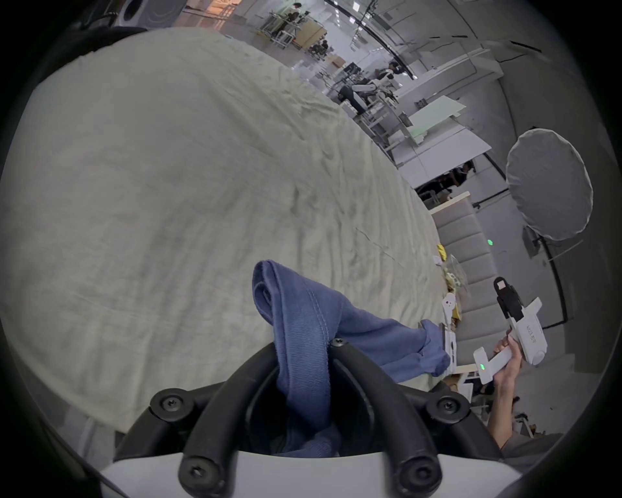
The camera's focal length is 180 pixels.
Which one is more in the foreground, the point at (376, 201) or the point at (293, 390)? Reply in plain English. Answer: It's the point at (293, 390).
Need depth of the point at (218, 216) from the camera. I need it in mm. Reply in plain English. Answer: Roughly 178 mm.
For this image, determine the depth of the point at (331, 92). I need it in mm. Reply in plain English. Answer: 2947 mm from the camera.
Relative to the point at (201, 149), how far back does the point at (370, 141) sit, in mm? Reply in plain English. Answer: Looks like 598 mm.
